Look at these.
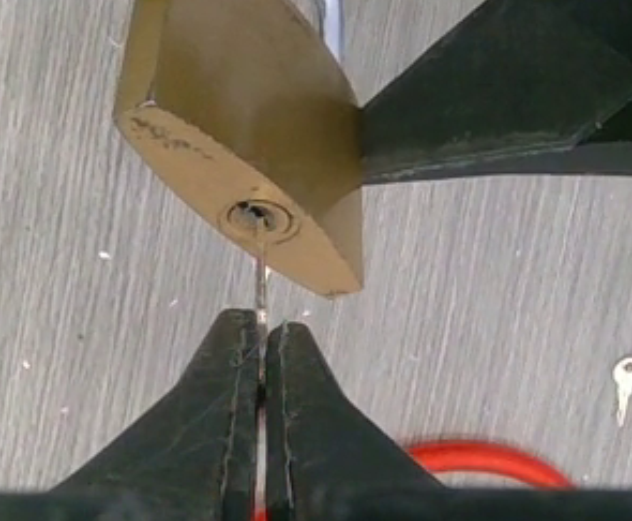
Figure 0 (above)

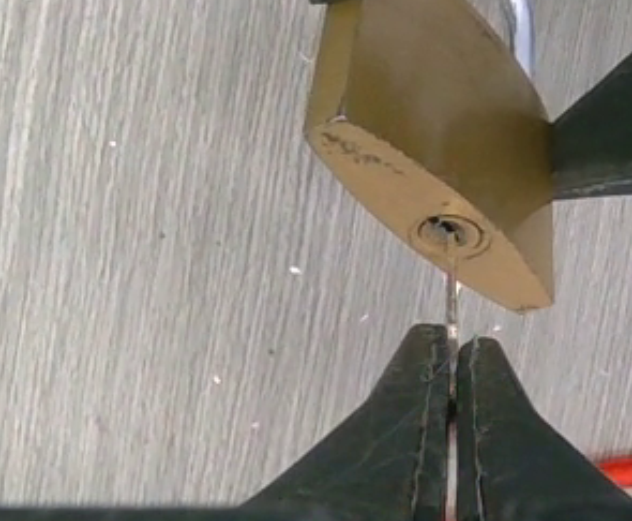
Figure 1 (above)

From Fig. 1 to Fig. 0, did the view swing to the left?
no
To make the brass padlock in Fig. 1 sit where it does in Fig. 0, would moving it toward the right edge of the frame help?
no
